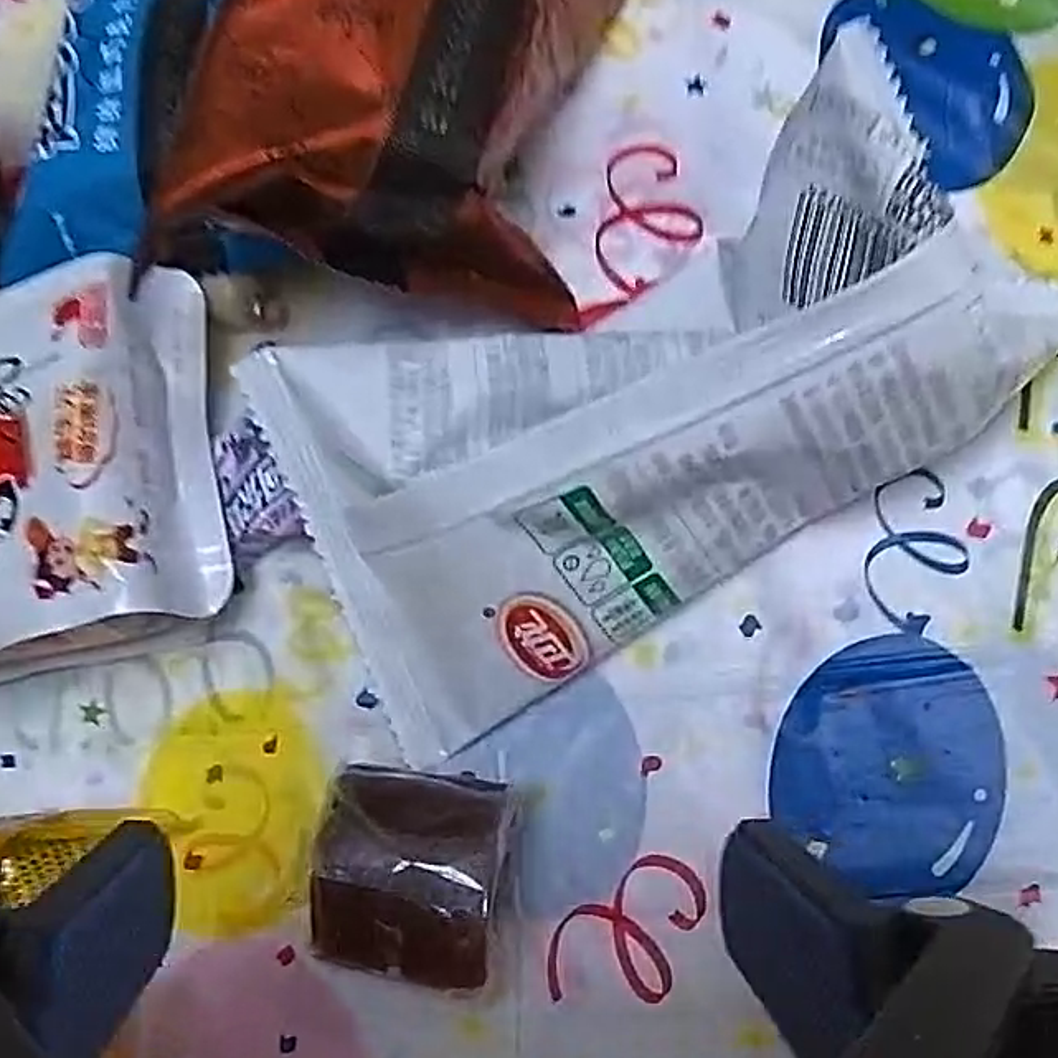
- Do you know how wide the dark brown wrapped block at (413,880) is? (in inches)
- 1.2 inches wide.
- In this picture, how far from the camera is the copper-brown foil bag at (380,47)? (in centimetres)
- Maybe 18.1 centimetres.
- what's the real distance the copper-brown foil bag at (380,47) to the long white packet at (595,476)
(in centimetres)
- Looks like 7.5 centimetres.
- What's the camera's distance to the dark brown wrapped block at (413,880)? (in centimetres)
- The camera is 18.4 centimetres from the dark brown wrapped block at (413,880).
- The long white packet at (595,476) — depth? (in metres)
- Roughly 0.178 metres from the viewpoint.
